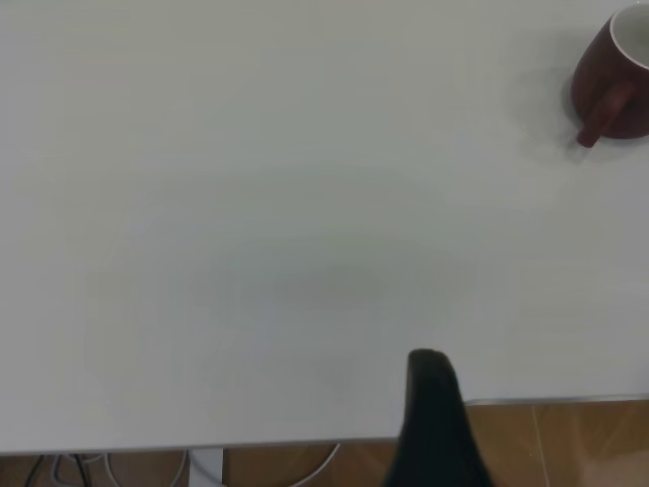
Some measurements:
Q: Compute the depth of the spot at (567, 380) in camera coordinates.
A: 464 mm
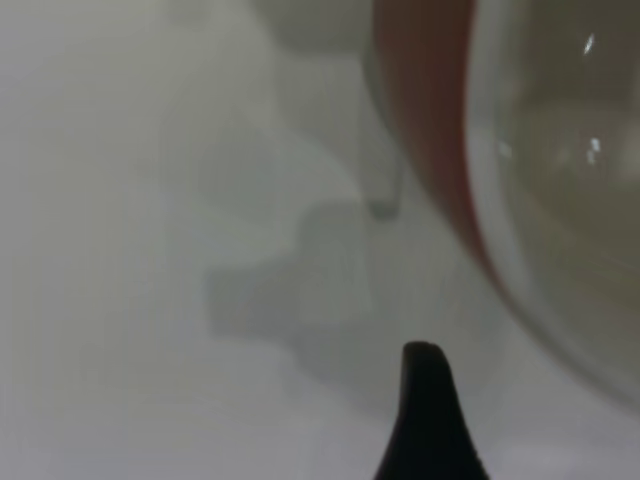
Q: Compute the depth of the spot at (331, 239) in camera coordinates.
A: 178 mm
